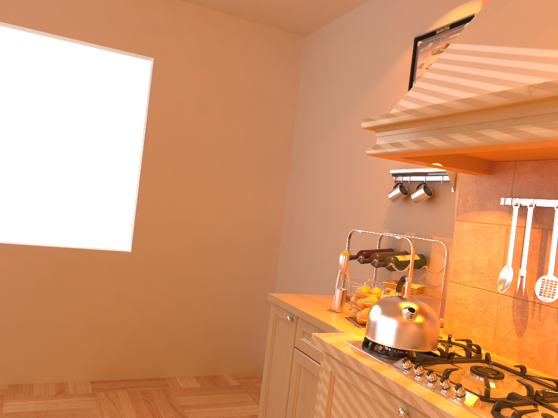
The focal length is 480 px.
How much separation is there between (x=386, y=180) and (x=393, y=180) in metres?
0.07

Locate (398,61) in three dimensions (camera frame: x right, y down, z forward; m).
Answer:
(0.68, -0.83, 2.73)

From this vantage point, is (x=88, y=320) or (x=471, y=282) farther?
(x=88, y=320)

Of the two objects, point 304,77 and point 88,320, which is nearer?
point 88,320

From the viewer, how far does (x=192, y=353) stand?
3.59m

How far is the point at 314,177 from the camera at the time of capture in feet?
11.4

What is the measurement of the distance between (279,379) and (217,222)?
153cm

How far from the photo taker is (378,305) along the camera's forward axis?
5.29ft

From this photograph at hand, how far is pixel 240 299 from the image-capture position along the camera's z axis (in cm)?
373

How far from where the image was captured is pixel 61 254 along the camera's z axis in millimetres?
3172

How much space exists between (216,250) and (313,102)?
1.32 m

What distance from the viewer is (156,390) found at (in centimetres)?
326

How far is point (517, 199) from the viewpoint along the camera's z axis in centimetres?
172

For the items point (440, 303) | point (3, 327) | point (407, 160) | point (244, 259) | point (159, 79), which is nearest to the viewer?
point (407, 160)

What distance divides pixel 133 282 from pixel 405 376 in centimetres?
242

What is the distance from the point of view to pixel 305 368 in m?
2.12

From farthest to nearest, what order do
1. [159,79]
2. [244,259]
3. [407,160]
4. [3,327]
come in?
[244,259]
[159,79]
[3,327]
[407,160]

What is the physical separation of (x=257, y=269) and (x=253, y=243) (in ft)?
0.69

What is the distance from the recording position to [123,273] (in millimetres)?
3346

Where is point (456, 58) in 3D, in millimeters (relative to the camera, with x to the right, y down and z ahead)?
(576, -490, 1570)

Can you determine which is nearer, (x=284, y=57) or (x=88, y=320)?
(x=88, y=320)

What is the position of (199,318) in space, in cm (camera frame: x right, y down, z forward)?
(-59, 82, 360)

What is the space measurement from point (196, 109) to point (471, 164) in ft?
7.22
